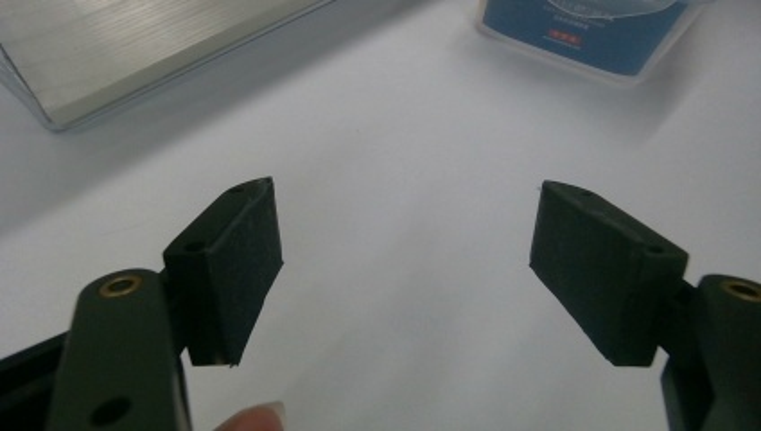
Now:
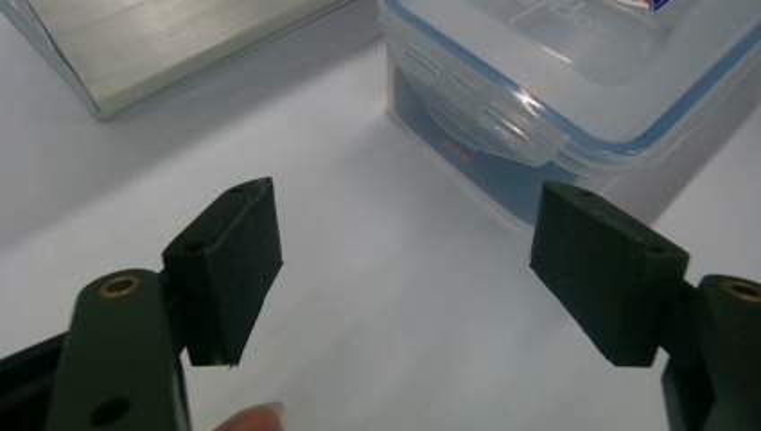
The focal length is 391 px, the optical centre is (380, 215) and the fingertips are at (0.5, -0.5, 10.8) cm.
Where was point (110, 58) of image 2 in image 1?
[64, 68]
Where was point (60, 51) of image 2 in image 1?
[10, 60]
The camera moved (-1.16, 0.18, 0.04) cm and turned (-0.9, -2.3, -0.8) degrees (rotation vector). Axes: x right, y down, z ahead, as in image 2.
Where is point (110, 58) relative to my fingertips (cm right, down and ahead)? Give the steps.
In image 1: (64, 68)
Lens distortion: small
With the camera's turn undone = (64, 68) rotated by (0.9, 2.3, 0.8) degrees = (89, 61)
Shift in x = 89 - 110 = -21 px
Pixels from centre = 89 - 380 = -291 px
Depth = (focal length * move right - pixels from centre * move ahead) / shift = (391 * (-1.16) - (-291) * 0.04) / (-21) = (-453.56 - (-11.64)) / (-21) = -441.92 / (-21) = 21.0 cm
Right of the camera ≈ -14.7 cm
Down from the camera ≈ -8.6 cm
Offset = (right, down, depth) - fingertips = (-14.7, -8.6, 21.0) - (0.5, -0.5, 10.8) = (-15.2, -8.1, 10.2) cm
Between the fingers? no
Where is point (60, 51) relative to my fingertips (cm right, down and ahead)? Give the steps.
In image 1: (10, 60)
Lens distortion: small
With the camera's turn undone = (10, 60) rotated by (0.9, 2.3, 0.8) degrees = (39, 54)
Shift in x = 39 - 60 = -21 px
Pixels from centre = 39 - 380 = -341 px
Depth = (focal length * move right - pixels from centre * move ahead) / shift = (391 * (-1.16) - (-341) * 0.04) / (-21) = (-453.56 - (-13.64)) / (-21) = -439.92 / (-21) = 20.9 cm
Right of the camera ≈ -17.3 cm
Down from the camera ≈ -8.9 cm
Offset = (right, down, depth) - fingertips = (-17.3, -8.9, 20.9) - (0.5, -0.5, 10.8) = (-17.8, -8.4, 10.1) cm
Between the fingers? no
